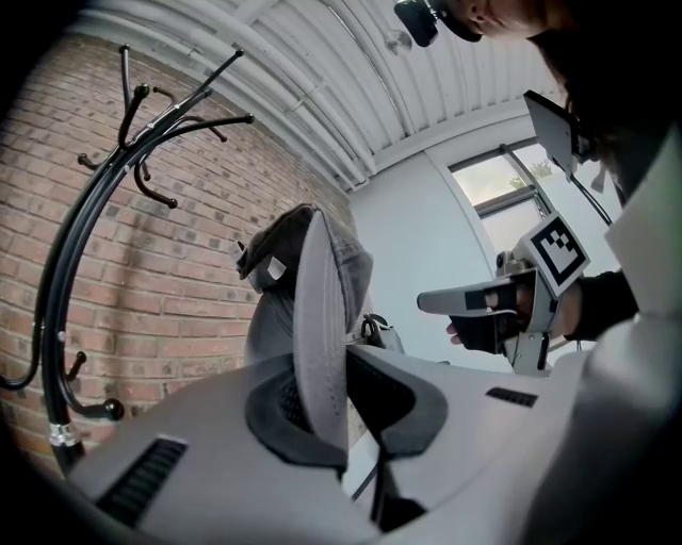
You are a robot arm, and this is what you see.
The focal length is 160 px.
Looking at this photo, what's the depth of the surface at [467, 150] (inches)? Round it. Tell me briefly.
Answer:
The surface at [467, 150] lies at roughly 54 in from the camera.
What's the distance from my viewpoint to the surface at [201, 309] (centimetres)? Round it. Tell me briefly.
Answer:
In camera coordinates, the surface at [201, 309] has a depth of 39 cm.
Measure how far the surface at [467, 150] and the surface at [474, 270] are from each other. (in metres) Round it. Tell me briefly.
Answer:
The 3D distance between the surface at [467, 150] and the surface at [474, 270] comes to 1.56 m.
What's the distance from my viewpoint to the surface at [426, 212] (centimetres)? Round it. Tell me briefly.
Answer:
The z-distance from the camera to the surface at [426, 212] is 135 cm.
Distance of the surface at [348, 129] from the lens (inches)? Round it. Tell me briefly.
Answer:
The distance between the lens and the surface at [348, 129] is 42 in.
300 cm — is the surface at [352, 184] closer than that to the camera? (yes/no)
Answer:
yes
